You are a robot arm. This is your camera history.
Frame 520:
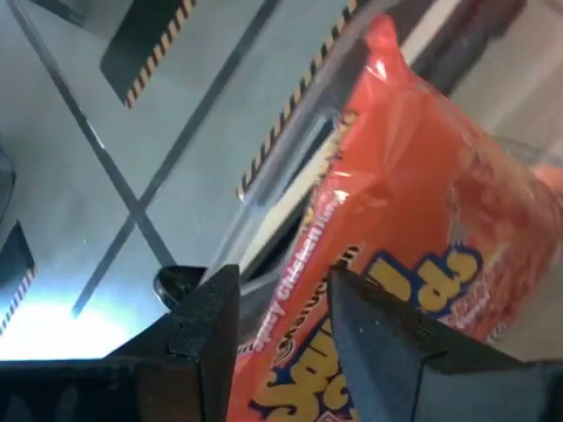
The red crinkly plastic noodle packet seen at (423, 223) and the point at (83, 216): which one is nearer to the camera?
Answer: The red crinkly plastic noodle packet seen at (423, 223) is closer.
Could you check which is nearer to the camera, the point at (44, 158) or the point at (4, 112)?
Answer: It's the point at (44, 158).
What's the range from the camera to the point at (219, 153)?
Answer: 1.45 m, roughly.
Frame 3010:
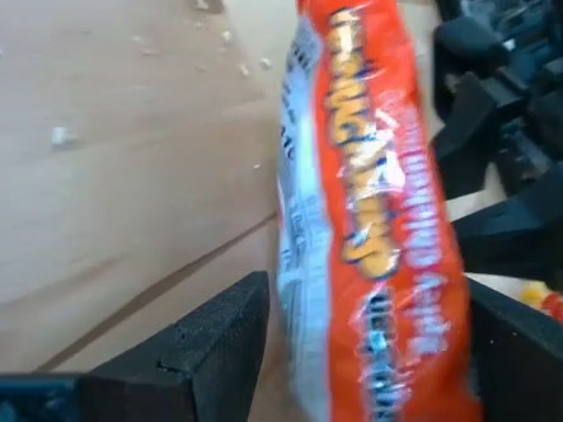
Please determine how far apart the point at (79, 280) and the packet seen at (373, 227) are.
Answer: It comes to 0.07 m.
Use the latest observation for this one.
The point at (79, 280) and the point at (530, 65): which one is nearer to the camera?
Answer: The point at (79, 280).
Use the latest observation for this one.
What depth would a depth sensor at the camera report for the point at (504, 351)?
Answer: About 0.07 m from the camera.
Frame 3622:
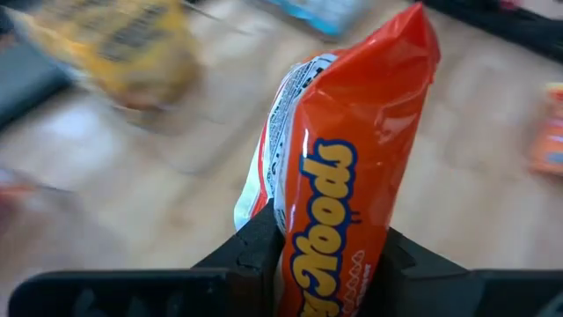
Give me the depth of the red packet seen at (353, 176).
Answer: Around 0.06 m.
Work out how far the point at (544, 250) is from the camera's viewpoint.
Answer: Close to 0.32 m.
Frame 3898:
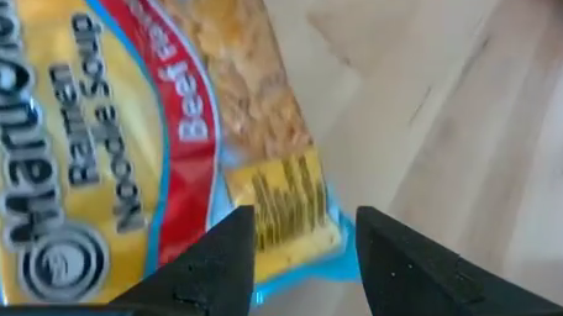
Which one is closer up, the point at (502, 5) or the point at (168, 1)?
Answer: It's the point at (168, 1).
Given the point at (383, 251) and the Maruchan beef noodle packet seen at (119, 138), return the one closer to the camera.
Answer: I'd say the point at (383, 251).
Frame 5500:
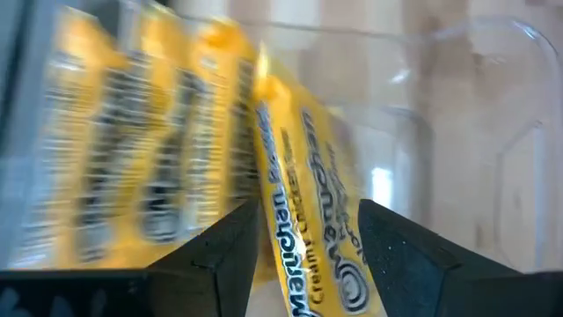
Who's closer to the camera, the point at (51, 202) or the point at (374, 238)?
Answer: Looks like the point at (374, 238).
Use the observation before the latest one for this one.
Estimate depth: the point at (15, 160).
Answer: It's about 0.10 m away.
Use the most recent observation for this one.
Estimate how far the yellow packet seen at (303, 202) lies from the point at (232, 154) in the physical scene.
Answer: Best guess: 0.04 m.
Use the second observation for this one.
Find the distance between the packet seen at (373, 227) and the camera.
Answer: Somewhere near 0.08 m.
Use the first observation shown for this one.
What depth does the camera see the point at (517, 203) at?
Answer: That's 0.13 m.
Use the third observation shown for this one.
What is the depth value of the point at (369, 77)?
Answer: The camera is 0.06 m from the point at (369, 77).
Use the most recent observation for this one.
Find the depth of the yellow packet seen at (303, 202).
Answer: Roughly 0.13 m.
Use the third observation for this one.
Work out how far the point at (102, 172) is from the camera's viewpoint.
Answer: About 0.33 m from the camera.
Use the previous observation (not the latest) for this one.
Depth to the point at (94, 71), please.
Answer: Roughly 0.11 m from the viewpoint.
